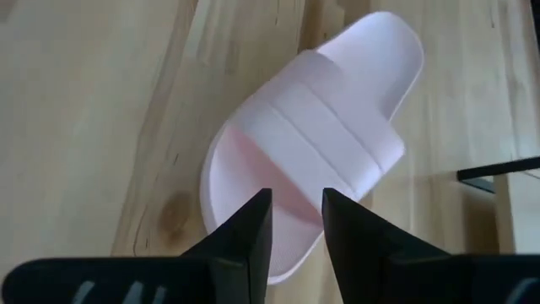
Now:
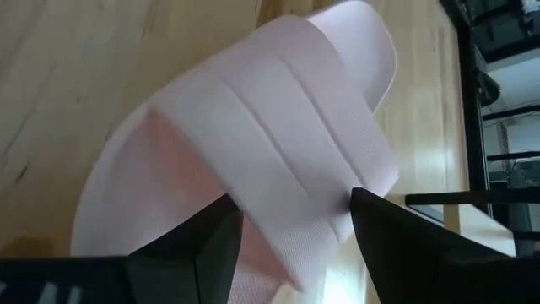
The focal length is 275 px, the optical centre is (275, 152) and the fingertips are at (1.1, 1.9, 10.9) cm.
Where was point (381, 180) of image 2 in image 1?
[387, 151]
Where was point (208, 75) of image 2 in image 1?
[261, 101]
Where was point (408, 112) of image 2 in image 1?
[459, 95]
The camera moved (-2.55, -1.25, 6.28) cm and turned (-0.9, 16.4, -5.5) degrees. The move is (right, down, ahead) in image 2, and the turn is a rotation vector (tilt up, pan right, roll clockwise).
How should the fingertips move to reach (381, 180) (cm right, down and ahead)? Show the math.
In image 1: (387, 151)
Lens distortion: small
With the camera's turn undone = (387, 151) rotated by (0.9, -16.4, 5.5) degrees = (303, 153)
Disparity in x = 303 − 381 = -78 px
Pixels from centre = 303 − 275 = 28 px
Depth = (focal length × move right − pixels from centre × move ahead) ÷ disparity = (275 × (-2.55) − 28 × 6.28) ÷ (-78) = (-701.25 − 175.84) ÷ (-78) = -877.09 ÷ (-78) = 11.2 cm
Right of the camera = (x − centre x) × depth ÷ focal length = (381 − 275) × 11.2 ÷ 275 = 4.3 cm
Down from the camera = (y − centre y) × depth ÷ focal length = (180 − 152) × 11.2 ÷ 275 = 1.1 cm
Offset = (right, down, depth) − fingertips = (4.3, 1.1, 11.2) − (1.1, 1.9, 10.9) = (3.2, -0.8, 0.3) cm
Between the fingers? maybe
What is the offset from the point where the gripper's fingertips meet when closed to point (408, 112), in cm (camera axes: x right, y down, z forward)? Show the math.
In image 1: (459, 95)
Lens distortion: small
With the camera's turn undone = (459, 95) rotated by (0.9, -16.4, 5.5) degrees = (365, 110)
Disparity in x = 365 − 408 = -43 px
Pixels from centre = 365 − 275 = 90 px
Depth = (focal length × move right − pixels from centre × move ahead) ÷ disparity = (275 × (-2.55) − 90 × 6.28) ÷ (-43) = (-701.25 − 565.2) ÷ (-43) = -1266.45 ÷ (-43) = 29.5 cm
Right of the camera ≈ 14.4 cm
Down from the camera ≈ -4.4 cm
Offset = (right, down, depth) − fingertips = (14.4, -4.4, 29.5) − (1.1, 1.9, 10.9) = (13.3, -6.3, 18.6) cm
Between the fingers? no
